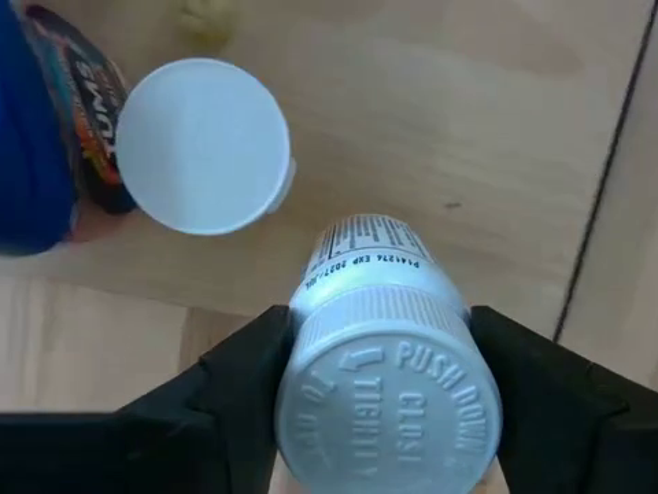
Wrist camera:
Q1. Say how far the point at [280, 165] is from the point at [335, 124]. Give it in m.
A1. 0.087

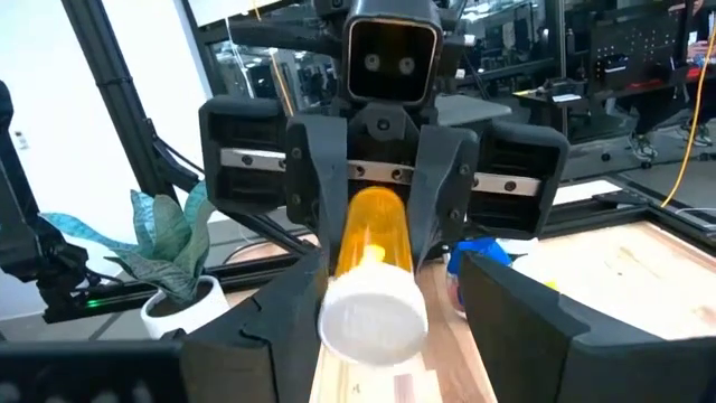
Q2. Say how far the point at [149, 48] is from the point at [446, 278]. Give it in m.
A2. 3.127

